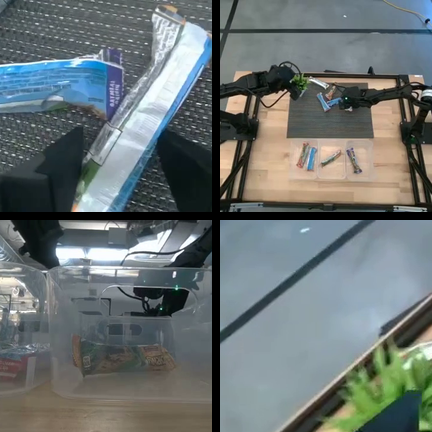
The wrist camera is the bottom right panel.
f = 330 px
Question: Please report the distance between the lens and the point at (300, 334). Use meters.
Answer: 1.585 meters

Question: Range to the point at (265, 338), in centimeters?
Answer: 164.9 centimeters

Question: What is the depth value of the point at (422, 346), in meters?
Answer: 0.377 meters

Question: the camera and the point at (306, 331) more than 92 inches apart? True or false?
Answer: false

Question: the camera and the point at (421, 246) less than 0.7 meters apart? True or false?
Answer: false

